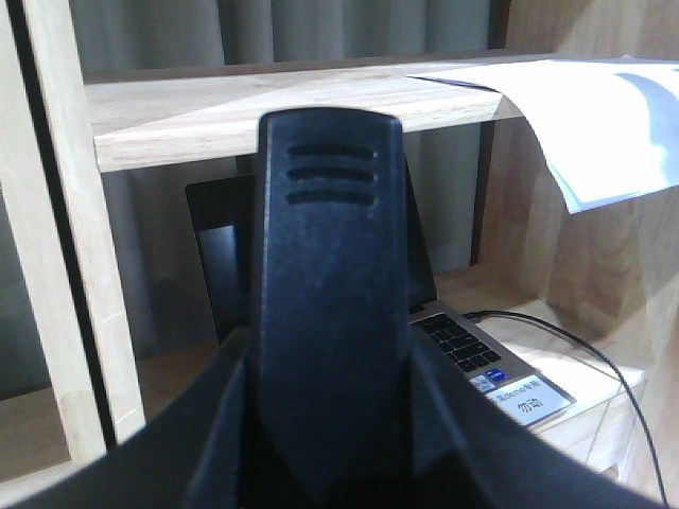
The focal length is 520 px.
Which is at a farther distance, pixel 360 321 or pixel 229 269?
pixel 229 269

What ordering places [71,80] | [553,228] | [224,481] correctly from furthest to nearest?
[553,228] → [71,80] → [224,481]

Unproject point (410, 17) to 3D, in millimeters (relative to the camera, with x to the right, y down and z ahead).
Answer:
(114, -285, 698)

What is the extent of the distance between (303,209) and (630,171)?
1.122 feet

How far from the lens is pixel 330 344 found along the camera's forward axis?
91 millimetres

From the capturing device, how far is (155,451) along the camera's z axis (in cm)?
6.7

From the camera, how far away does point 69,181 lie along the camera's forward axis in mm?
253

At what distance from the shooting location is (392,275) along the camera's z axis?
0.10m

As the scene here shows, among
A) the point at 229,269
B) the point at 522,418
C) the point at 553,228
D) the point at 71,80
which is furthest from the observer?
the point at 553,228

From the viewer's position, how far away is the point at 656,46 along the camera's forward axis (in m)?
0.54

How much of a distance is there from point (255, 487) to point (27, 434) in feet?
1.89

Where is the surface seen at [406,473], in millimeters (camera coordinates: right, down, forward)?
(10, 30, 65)

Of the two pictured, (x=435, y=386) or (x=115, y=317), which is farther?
(x=115, y=317)

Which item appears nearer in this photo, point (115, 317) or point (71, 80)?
point (71, 80)

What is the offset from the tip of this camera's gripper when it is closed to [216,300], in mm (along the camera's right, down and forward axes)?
(-122, 48, 474)

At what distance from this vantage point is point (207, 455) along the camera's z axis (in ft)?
0.21

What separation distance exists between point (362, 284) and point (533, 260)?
2.355 ft

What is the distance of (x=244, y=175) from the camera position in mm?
648

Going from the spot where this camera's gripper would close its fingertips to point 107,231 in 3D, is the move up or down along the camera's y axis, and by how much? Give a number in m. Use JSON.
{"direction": "up", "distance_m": 0.030}

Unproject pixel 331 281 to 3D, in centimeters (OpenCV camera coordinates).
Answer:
(0.1, 0.9, 9.6)

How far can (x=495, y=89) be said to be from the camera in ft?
1.24

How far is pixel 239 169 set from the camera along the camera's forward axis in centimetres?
65.1

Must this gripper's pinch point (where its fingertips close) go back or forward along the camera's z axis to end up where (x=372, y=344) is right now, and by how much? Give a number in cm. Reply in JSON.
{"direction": "back", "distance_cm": 2.8}

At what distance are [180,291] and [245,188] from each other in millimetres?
166

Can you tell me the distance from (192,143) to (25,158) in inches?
3.00

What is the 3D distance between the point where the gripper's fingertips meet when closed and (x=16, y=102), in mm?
191

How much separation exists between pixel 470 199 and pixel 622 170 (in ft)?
1.56
